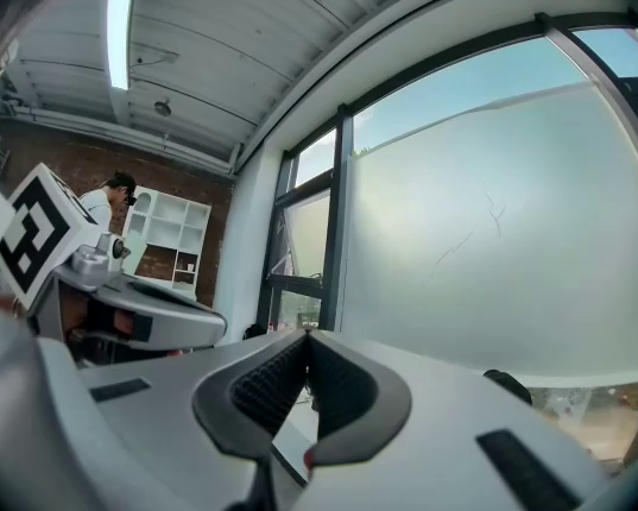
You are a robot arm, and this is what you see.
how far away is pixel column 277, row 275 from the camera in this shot 1558 mm
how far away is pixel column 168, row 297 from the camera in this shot 140 mm
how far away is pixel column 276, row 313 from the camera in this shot 1720 mm
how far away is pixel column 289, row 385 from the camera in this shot 90 mm
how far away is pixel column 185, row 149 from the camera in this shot 1659 mm
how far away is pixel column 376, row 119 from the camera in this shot 1069 mm
